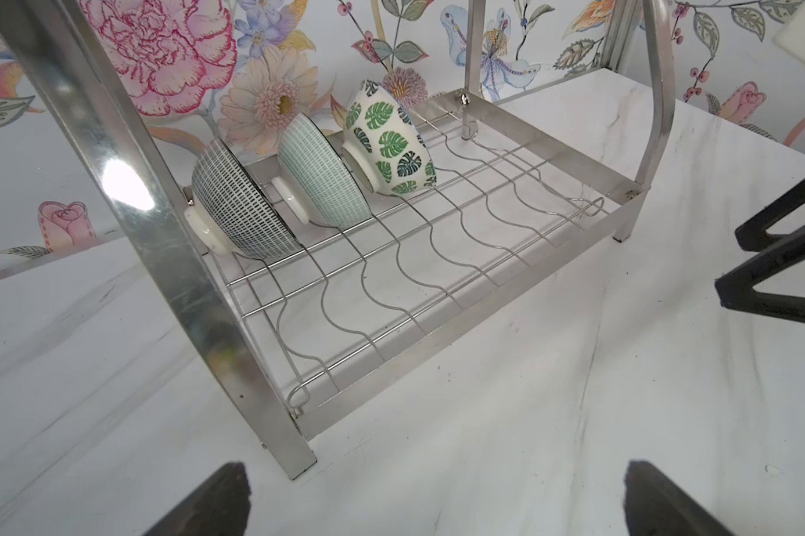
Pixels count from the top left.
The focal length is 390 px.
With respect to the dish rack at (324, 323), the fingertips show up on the right side of the frame.
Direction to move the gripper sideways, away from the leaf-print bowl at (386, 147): right.
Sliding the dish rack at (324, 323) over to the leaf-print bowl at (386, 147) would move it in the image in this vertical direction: up.
